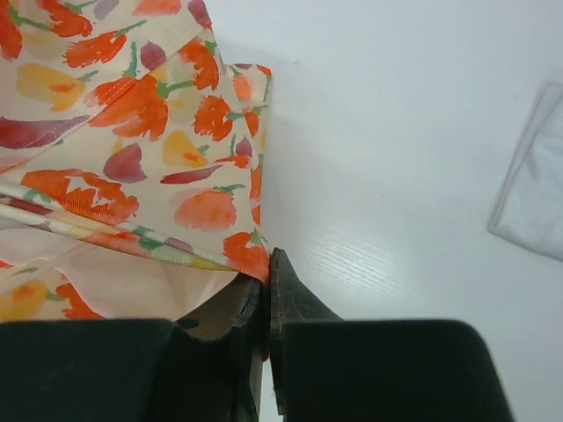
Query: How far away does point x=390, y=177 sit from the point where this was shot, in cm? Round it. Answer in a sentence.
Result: The z-distance from the camera to point x=390, y=177 is 36 cm.
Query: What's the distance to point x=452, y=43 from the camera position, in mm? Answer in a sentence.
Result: From the viewpoint of this photo, point x=452, y=43 is 385 mm away.
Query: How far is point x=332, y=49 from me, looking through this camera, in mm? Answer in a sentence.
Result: From the lens, point x=332, y=49 is about 374 mm away.
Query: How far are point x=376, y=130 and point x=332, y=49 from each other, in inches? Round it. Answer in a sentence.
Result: The vector from point x=376, y=130 to point x=332, y=49 has a length of 4 in.
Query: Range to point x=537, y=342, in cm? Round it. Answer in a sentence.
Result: In this image, the depth of point x=537, y=342 is roughly 34 cm.
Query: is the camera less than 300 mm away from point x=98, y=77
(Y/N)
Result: Y.
